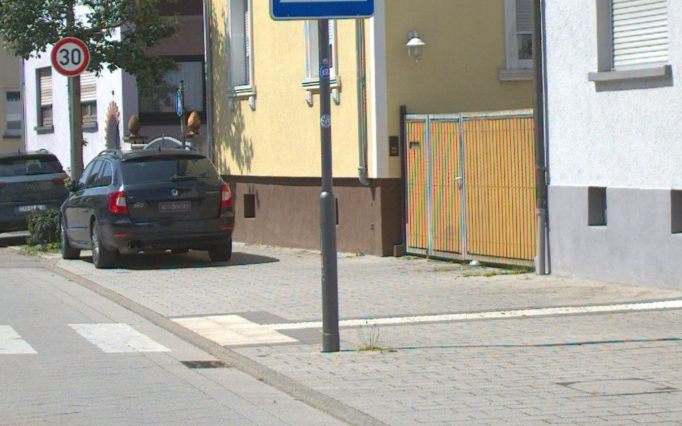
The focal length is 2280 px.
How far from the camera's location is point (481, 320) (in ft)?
61.9

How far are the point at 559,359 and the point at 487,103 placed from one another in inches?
529

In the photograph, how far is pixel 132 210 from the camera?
2833 centimetres

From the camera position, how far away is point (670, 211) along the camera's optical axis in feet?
69.7

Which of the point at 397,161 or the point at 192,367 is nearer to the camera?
the point at 192,367

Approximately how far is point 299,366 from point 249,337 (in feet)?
8.47

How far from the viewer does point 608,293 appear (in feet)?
69.6

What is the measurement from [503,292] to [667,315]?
3.50 m

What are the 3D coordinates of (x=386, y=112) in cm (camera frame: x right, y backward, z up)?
(58, -2870, 126)

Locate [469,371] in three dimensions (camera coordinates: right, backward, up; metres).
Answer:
(0.83, -14.72, -1.02)

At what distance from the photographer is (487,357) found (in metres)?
15.9

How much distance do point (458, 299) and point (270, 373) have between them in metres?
6.34

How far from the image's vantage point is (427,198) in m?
28.3

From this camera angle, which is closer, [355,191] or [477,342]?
[477,342]

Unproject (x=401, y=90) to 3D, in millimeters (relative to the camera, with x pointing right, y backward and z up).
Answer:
(756, -28402, 1520)

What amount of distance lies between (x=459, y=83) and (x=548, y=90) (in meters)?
1.16

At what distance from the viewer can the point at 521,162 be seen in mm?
25438

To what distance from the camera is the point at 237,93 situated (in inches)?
1384

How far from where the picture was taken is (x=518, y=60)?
2874cm

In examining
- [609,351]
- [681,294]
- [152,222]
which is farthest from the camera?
[152,222]

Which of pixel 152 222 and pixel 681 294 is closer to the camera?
pixel 681 294

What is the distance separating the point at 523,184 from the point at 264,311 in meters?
5.69

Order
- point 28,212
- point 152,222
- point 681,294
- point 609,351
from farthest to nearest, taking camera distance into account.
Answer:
point 28,212 → point 152,222 → point 681,294 → point 609,351
